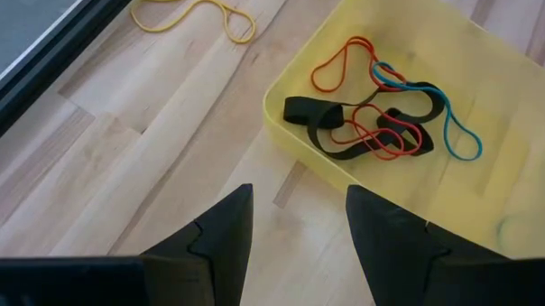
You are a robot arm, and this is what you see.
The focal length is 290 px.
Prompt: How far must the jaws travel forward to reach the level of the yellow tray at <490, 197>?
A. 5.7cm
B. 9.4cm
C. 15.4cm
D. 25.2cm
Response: C.

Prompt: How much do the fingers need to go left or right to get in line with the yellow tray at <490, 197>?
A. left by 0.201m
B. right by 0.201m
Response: B.

